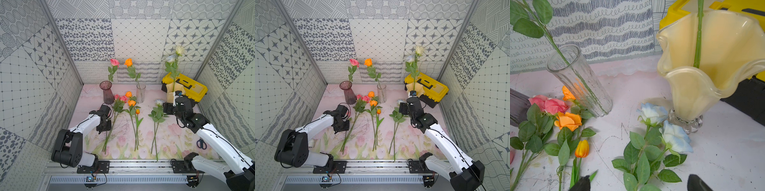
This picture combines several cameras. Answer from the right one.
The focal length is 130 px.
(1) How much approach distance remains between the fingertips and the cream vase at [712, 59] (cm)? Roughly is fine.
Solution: 18 cm.
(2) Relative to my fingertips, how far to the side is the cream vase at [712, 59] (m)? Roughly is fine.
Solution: Right by 0.13 m.
